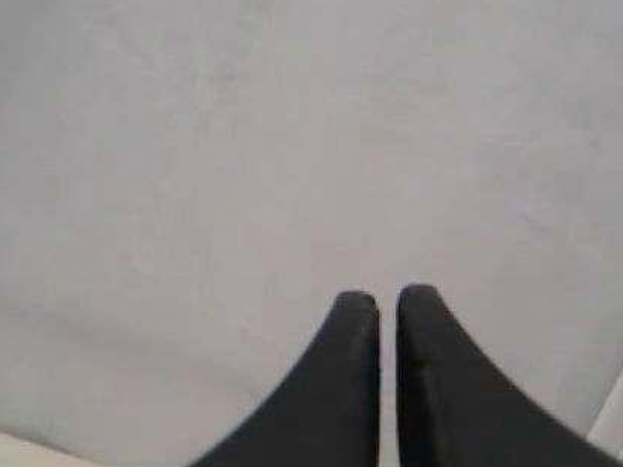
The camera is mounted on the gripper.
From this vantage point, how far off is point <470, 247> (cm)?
73.1 centimeters
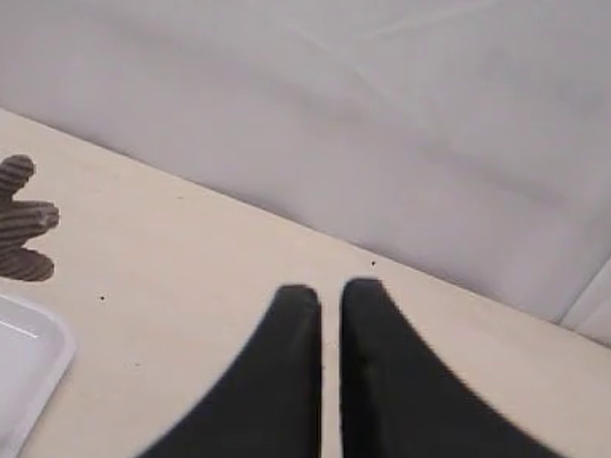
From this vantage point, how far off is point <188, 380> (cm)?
48.6 centimeters
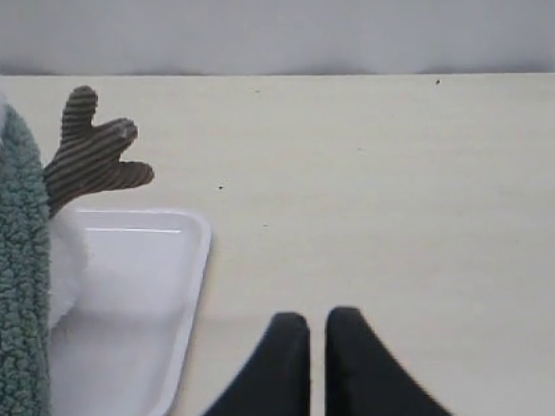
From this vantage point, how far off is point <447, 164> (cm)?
54.0 centimeters
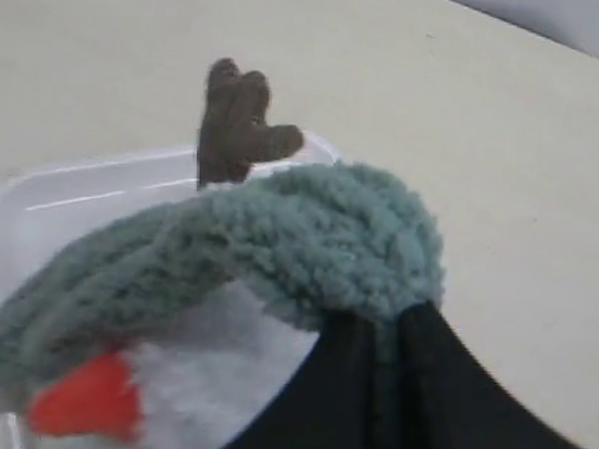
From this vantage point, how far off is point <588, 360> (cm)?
42.7 centimeters
